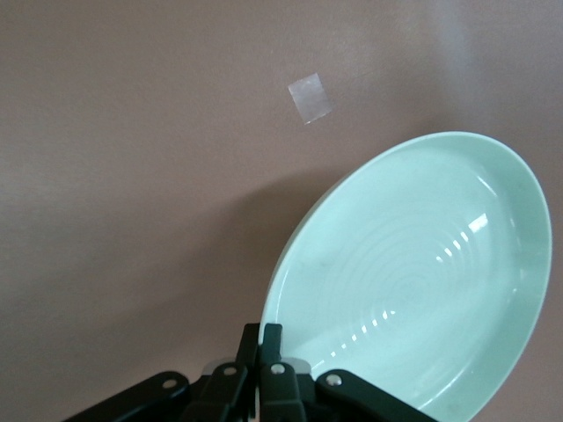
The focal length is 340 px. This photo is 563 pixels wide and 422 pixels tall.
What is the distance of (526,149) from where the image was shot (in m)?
0.29

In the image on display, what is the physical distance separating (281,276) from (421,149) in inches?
3.31

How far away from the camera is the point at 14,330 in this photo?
23.0cm

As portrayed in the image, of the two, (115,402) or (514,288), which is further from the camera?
(514,288)

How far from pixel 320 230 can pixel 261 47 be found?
0.15 meters

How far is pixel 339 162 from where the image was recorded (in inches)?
10.17

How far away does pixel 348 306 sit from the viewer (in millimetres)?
164

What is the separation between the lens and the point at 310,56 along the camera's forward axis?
0.24 m

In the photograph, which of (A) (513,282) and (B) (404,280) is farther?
(A) (513,282)

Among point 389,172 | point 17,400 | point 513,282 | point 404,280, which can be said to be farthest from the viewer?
point 17,400

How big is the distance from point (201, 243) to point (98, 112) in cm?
10.9

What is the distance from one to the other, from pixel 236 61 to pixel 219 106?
32mm

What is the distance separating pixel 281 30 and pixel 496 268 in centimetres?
20.3

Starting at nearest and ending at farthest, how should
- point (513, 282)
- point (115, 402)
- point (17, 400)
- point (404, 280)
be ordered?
point (115, 402)
point (404, 280)
point (513, 282)
point (17, 400)

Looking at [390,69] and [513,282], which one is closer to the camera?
[513,282]

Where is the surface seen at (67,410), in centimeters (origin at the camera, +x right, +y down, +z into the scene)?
(-15.9, 14.4, 24.8)

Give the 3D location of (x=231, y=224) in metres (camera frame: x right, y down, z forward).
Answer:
(-0.038, 0.007, 0.249)

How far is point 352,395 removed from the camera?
0.333 ft

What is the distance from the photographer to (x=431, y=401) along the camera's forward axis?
0.20 metres

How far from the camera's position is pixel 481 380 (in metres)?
0.21

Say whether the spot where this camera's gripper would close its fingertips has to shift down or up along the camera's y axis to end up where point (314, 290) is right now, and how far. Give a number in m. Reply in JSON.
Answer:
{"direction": "up", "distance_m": 0.028}

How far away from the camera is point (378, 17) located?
0.801 ft

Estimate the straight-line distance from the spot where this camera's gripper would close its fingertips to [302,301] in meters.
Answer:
0.03

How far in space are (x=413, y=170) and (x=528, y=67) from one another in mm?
215

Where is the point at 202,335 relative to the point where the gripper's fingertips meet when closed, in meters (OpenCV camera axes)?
(-0.052, 0.030, 0.096)

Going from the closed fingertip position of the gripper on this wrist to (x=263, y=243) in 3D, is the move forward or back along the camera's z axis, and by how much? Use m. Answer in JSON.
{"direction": "forward", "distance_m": 0.093}

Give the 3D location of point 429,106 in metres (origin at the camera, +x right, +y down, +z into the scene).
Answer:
(0.114, -0.085, 0.266)
